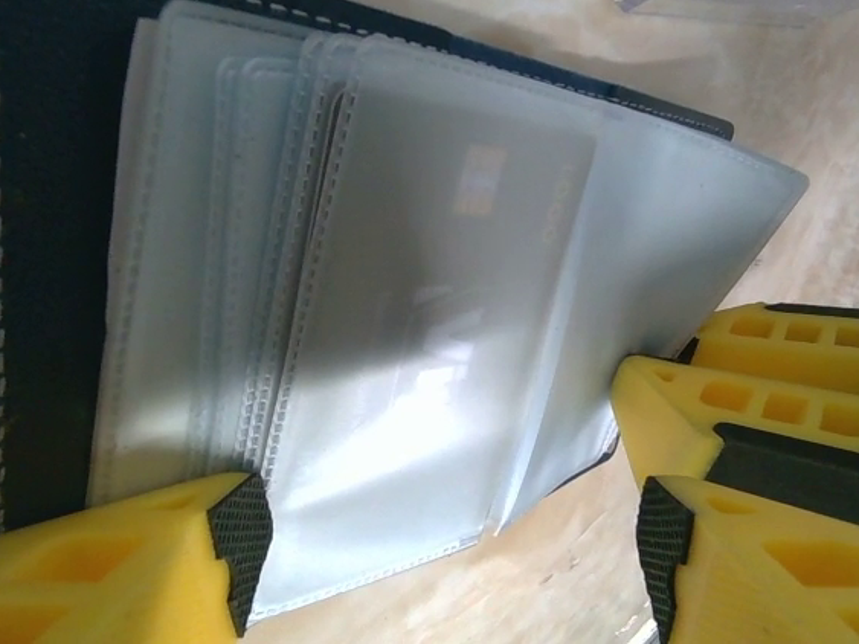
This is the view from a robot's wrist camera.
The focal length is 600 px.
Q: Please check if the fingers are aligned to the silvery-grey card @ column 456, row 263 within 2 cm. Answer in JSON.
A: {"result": false}
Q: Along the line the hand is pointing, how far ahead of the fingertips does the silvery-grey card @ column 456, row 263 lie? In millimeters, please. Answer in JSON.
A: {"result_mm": 24}
